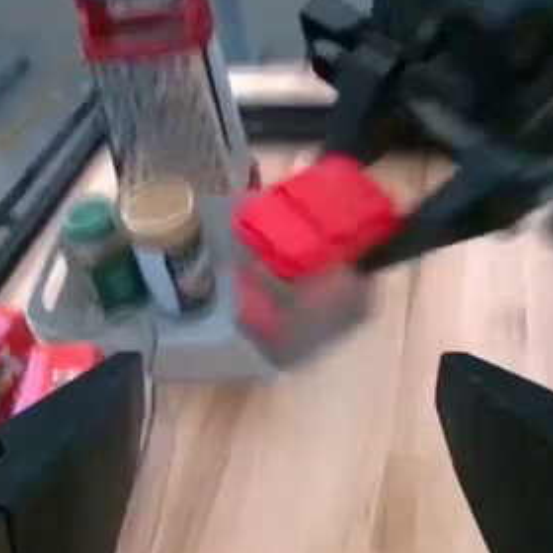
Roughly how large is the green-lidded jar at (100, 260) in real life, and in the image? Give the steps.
Real span ≈ 9.9 cm
Opposite edges: (78, 199), (119, 313)
Apparent span = sqrt((119 - 78)^2 + (313 - 199)^2) = 121 px
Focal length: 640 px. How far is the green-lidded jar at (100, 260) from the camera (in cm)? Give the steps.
Depth = focal length * real span / apparent span = 640 * 9.9 / 121 = 52.4 cm
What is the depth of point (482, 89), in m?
0.277
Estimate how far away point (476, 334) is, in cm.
50.6
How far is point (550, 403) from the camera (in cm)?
8.2
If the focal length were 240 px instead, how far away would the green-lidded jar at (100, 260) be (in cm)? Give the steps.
Depth = focal length * real span / apparent span = 240 * 9.9 / 121 = 19.6 cm
